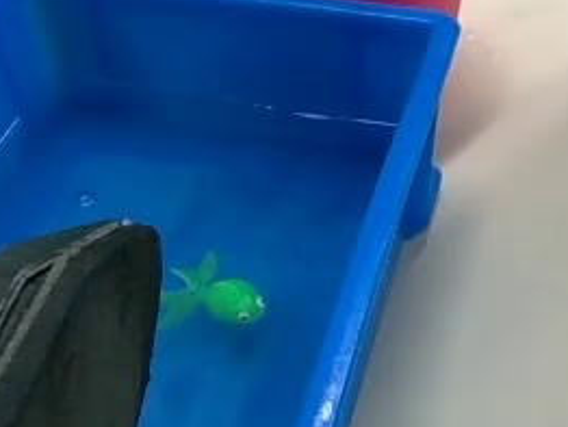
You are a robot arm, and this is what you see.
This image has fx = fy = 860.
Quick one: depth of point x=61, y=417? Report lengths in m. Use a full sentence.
In this image, the depth of point x=61, y=417 is roughly 0.068 m.
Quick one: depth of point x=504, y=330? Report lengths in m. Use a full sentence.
In this image, the depth of point x=504, y=330 is roughly 0.293 m.
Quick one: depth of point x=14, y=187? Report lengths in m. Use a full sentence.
In this image, the depth of point x=14, y=187 is roughly 0.347 m.
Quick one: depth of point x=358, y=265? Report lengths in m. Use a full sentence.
In this image, the depth of point x=358, y=265 is roughly 0.228 m.
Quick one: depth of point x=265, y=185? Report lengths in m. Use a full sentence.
In this image, the depth of point x=265, y=185 is roughly 0.349 m.
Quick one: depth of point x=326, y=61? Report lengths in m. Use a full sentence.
In this image, the depth of point x=326, y=61 is roughly 0.345 m.
